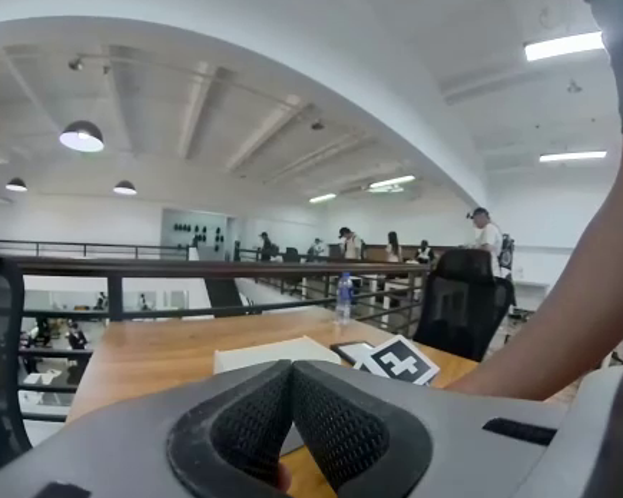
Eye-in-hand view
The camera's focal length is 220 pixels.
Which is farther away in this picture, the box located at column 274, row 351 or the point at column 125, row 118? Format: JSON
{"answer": "point at column 125, row 118"}
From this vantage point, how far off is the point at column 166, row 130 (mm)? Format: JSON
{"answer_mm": 3922}
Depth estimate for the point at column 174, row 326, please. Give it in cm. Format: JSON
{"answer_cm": 66}
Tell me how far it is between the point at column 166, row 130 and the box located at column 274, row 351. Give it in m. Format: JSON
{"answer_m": 5.55}
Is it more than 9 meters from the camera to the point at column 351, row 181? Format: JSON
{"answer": false}
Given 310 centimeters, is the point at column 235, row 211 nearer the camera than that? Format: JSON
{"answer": false}
